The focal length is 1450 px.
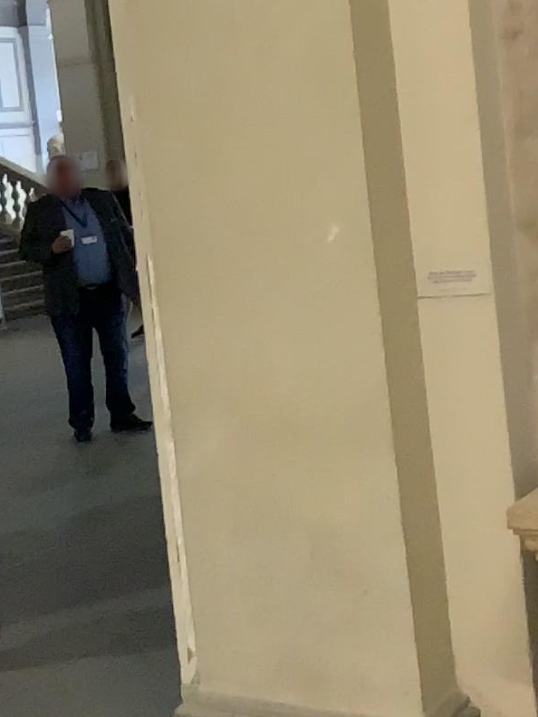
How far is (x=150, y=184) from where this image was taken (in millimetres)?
3433

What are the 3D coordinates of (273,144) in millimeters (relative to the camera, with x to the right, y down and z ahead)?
(9, -481, 3229)

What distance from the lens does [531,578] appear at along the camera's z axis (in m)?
3.35

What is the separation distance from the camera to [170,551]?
11.7 ft

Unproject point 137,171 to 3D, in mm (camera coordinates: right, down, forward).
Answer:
(-316, -450, 3445)

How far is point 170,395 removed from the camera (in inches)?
137

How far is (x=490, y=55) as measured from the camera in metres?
3.26

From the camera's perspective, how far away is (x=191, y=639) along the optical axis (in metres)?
3.58

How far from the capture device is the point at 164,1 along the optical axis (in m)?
3.35

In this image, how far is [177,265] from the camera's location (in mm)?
3414

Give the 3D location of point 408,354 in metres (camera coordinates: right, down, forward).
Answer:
(0.31, -0.01, 3.27)

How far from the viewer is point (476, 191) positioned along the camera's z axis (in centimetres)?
329
